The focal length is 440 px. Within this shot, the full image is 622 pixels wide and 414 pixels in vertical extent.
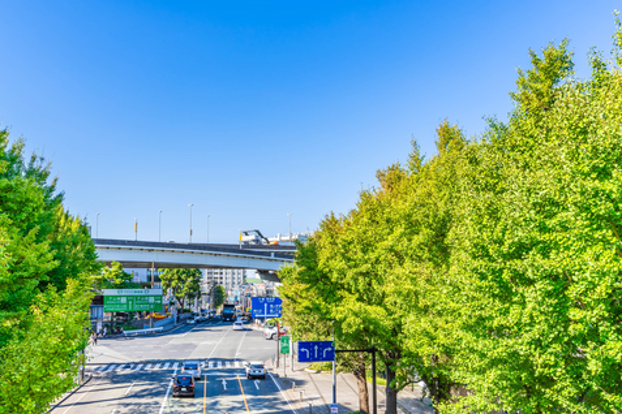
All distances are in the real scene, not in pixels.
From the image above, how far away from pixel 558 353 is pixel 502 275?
7.66ft

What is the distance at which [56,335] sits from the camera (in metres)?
13.5

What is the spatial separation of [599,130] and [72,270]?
83.9 ft

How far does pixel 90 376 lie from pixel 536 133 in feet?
130

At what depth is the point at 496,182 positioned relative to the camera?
16803 mm

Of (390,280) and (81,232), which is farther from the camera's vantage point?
(81,232)

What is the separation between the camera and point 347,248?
24.0m

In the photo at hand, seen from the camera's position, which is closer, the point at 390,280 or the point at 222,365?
the point at 390,280

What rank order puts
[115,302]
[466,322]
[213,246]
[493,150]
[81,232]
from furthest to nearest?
[213,246]
[115,302]
[81,232]
[493,150]
[466,322]

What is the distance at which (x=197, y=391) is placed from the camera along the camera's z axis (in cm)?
3328

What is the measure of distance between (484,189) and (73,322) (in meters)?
15.7

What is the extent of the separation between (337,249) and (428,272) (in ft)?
25.3

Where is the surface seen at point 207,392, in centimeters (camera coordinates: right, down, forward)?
(-801, 1445, 3272)

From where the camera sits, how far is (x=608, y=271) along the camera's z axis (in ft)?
32.3

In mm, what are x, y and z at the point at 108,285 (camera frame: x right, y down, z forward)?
(-32080, 12536, 66833)

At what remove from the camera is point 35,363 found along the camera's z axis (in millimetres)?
11086

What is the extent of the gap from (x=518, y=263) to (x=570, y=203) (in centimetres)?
205

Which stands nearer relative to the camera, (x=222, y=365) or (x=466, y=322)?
(x=466, y=322)

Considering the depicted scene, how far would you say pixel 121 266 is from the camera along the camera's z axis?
67868 millimetres

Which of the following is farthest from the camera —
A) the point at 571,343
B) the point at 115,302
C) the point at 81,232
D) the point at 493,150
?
the point at 115,302

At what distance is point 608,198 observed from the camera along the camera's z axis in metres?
10.7

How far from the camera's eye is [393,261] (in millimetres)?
20979

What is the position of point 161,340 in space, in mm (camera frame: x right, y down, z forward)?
(-22106, 19716, 62083)
